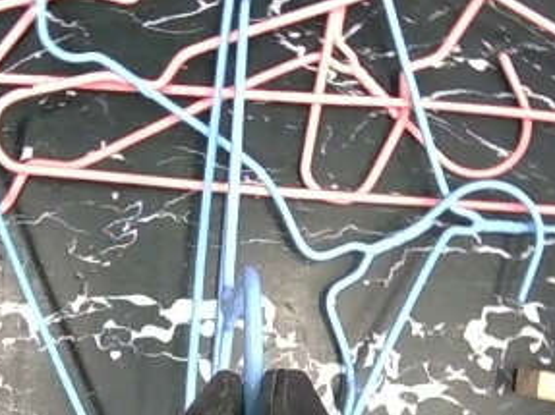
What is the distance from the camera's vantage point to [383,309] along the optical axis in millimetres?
357

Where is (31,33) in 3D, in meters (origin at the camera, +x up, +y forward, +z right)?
(0.078, 0.358, -0.111)

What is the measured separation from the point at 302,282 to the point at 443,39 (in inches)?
5.45

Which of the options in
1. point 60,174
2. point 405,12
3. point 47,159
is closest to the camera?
point 60,174

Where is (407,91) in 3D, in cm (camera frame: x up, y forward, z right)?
(5.5, 37.3, 6.2)

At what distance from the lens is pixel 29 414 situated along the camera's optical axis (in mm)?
331

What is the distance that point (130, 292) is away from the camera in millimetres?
344

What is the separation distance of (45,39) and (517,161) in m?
0.23

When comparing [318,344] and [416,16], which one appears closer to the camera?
[318,344]

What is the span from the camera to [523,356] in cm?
36.1

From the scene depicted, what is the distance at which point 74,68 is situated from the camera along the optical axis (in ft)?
1.17

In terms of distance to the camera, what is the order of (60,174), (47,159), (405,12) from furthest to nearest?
(405,12)
(47,159)
(60,174)

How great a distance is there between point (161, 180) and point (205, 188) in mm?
21

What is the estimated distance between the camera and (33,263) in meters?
0.34

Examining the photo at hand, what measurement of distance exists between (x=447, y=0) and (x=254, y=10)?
9.6cm

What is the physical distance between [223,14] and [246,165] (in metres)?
0.07

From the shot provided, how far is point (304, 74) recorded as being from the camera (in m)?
0.37

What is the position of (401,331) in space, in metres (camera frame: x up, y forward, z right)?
(-0.059, 0.356, 0.059)

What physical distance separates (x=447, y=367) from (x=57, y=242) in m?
0.19

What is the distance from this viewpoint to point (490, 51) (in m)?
0.38

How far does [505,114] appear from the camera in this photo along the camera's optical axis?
0.38m

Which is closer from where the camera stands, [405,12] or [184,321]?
[184,321]

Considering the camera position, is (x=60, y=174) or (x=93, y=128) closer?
(x=60, y=174)
